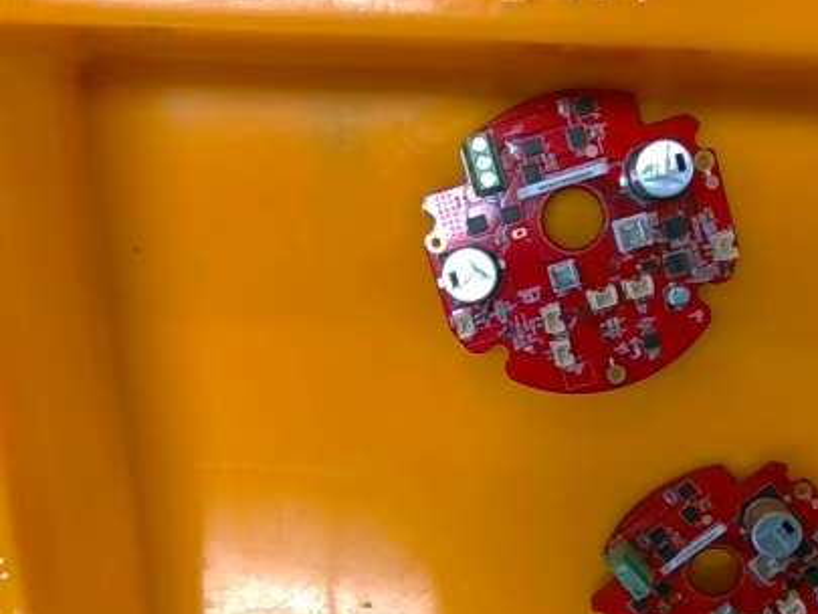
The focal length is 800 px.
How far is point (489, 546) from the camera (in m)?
0.290
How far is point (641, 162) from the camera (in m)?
0.222
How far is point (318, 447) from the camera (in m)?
0.278
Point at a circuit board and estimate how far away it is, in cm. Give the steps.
Location: (665, 213)
Edge pixels: (436, 278), (727, 205)
Size in the image = √((727 − 436)² + (278 − 205)²) = 300 px
Actual size ≈ 9.1 cm
Depth = focal length × actual size / size in the image = 800 × 9.1 / 300 = 24.3 cm
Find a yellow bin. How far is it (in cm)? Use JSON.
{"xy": [237, 423], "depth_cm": 27.5}
